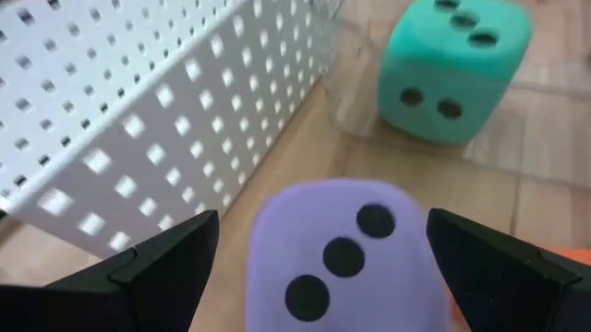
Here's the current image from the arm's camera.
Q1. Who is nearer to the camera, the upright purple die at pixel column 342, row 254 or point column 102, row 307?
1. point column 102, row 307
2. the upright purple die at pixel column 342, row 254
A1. 1

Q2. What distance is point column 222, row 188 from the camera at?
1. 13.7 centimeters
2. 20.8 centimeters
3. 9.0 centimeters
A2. 2

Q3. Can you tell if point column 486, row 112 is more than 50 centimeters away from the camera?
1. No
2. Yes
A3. 1

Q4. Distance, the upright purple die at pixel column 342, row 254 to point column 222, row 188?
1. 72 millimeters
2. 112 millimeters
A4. 2

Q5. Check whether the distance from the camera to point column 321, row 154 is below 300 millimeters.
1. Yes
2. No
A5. 1

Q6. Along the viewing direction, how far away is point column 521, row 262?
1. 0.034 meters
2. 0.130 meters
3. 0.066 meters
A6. 3

